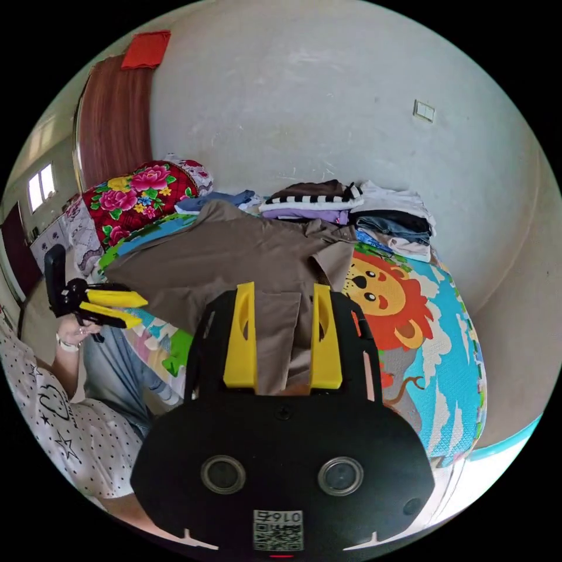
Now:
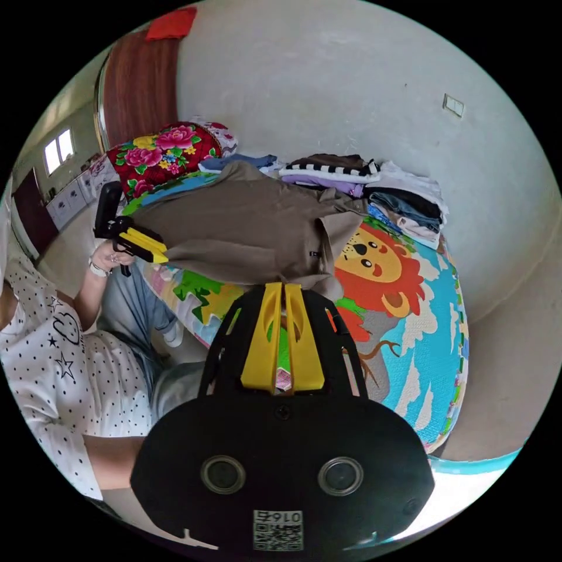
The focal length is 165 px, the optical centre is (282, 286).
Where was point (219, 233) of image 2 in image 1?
[205, 285]
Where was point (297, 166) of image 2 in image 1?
[277, 200]
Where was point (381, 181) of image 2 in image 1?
[365, 204]
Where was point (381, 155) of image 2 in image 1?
[358, 176]
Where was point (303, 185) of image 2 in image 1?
[286, 219]
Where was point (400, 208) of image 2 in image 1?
[389, 229]
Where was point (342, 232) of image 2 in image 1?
[338, 267]
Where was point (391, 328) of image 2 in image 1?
[411, 362]
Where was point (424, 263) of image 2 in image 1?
[422, 281]
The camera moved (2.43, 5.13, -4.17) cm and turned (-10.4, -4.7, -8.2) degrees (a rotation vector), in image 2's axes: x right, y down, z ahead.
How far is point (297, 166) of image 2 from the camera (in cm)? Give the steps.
In image 1: (277, 200)
Lens distortion: too large to triangulate
Depth by eye ≈ 61.2 cm
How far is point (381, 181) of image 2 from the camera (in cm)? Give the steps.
In image 1: (365, 204)
Lens distortion: too large to triangulate
Depth by eye ≈ 48.5 cm
